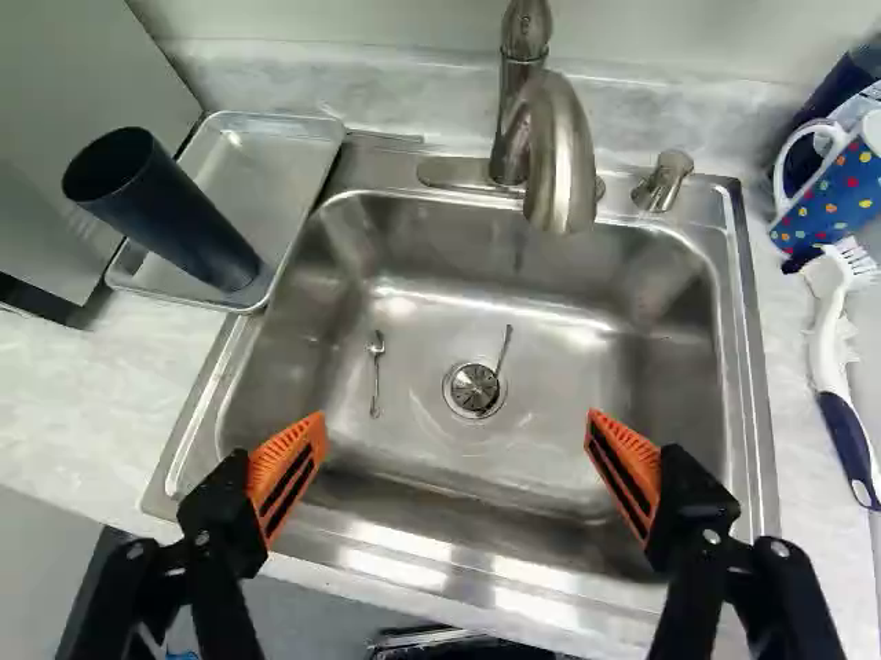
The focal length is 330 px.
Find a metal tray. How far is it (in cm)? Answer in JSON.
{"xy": [299, 145], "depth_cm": 50.4}
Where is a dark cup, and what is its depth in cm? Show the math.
Location: (172, 212)
Endpoints: (140, 244), (197, 186)
Apparent size = sqrt((197 - 140)**2 + (244 - 186)**2) = 81 px
Physical size ~ 7.6 cm
Depth = focal length * physical size / apparent size = 330 * 7.6 / 81 = 31.0 cm
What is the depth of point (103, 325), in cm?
40.6
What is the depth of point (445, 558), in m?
0.306
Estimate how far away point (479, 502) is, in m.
0.489
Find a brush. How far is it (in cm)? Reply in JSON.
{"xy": [833, 358], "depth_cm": 33.1}
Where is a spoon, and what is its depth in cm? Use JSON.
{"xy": [376, 348], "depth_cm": 59.3}
